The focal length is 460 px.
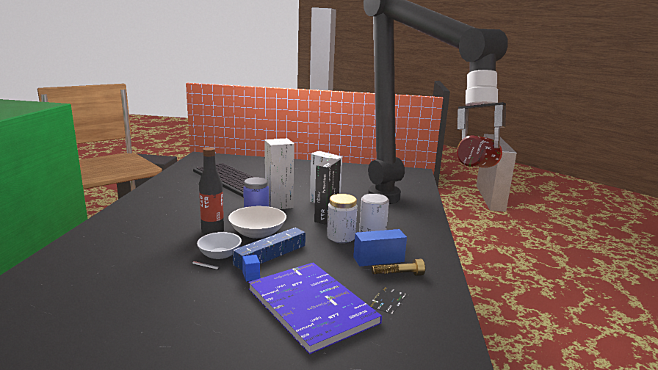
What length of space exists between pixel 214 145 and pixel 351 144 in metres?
0.589

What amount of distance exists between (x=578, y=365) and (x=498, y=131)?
3.853 feet

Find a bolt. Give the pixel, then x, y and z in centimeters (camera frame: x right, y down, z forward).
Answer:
(399,269), at (16.0, 19.2, 104.8)

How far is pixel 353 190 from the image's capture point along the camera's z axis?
1600mm

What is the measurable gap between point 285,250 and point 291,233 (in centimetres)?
5.1

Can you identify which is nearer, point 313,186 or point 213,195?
point 213,195

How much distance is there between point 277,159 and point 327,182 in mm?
179

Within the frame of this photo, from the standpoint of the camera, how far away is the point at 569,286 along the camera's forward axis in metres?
2.317

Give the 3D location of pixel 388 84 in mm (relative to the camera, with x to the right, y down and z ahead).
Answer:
(183, -312, 1418)

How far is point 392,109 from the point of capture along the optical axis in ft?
4.725

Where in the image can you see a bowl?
[219,244]

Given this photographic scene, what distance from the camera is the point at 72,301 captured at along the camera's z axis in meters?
0.919

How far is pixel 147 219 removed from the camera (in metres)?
1.301

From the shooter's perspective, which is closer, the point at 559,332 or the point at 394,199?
the point at 394,199

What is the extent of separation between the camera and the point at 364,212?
3.990 ft

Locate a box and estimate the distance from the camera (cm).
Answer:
[280, 172], 137.2 cm

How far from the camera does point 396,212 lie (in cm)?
142.6

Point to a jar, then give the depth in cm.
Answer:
(255, 192), 131.1 cm

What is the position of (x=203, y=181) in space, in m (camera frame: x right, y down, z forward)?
(-0.324, -0.009, 1.181)

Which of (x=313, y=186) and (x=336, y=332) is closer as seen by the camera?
(x=336, y=332)

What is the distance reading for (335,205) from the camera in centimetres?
117.8
